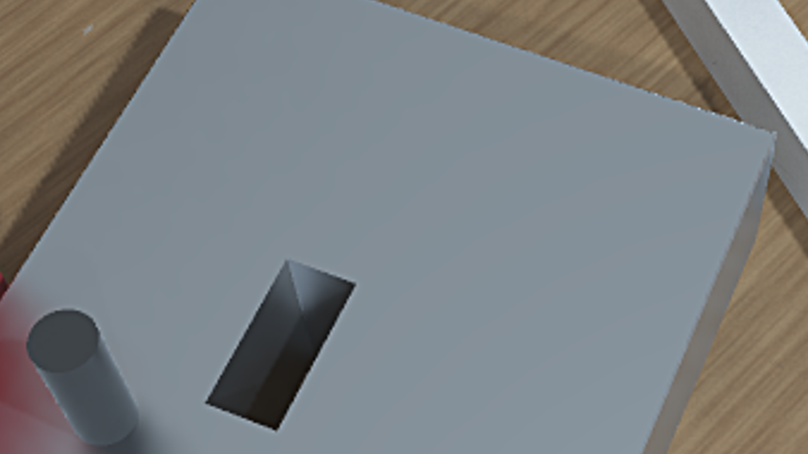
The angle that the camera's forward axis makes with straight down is 32°.
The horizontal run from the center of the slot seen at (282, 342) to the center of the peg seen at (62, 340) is 33 millimeters.
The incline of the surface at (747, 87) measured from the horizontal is 89°.
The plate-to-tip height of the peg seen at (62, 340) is 28 millimeters.
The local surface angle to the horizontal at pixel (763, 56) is 1°.
